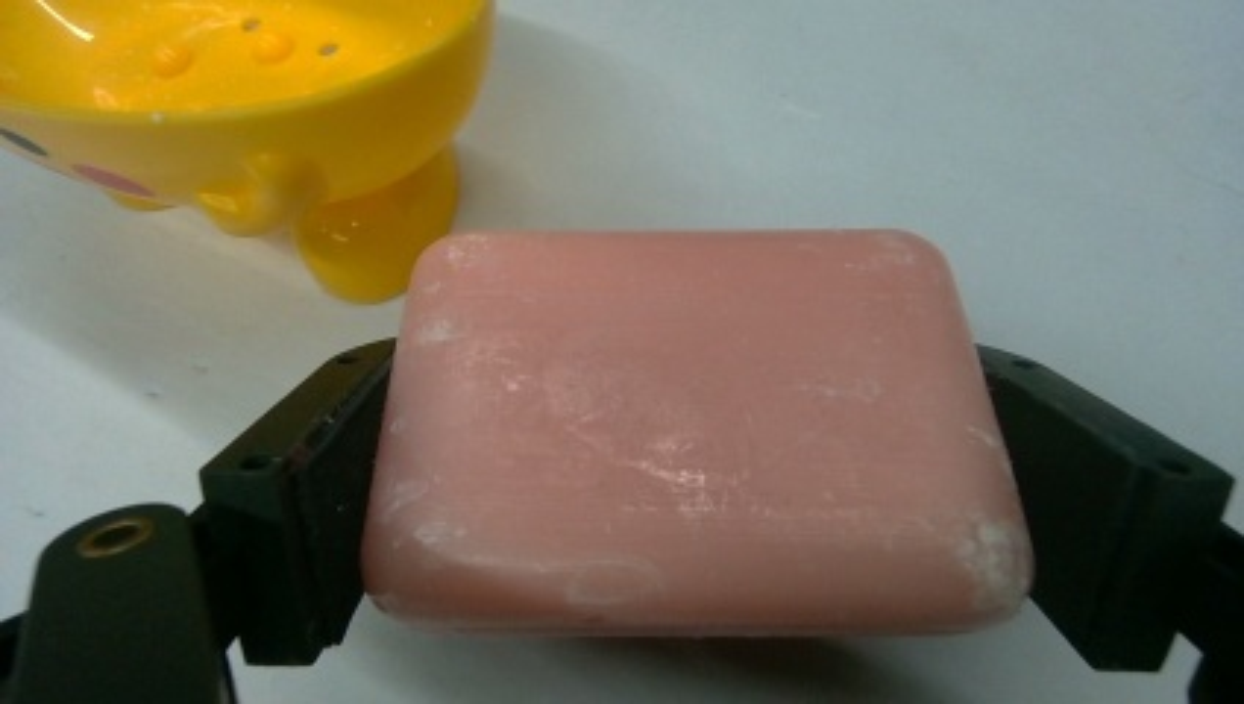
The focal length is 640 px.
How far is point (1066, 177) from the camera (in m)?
0.134
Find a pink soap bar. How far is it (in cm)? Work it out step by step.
Location: (693, 453)
Opposite edges: (382, 434), (999, 434)
Apparent span = 999 - 382 = 617 px
Actual span ~ 6.9 cm
Depth = focal length * actual span / apparent span = 640 * 6.9 / 617 = 7.2 cm
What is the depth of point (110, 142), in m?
0.081
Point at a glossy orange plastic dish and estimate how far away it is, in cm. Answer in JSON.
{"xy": [262, 110], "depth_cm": 7.7}
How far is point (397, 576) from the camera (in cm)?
6.5
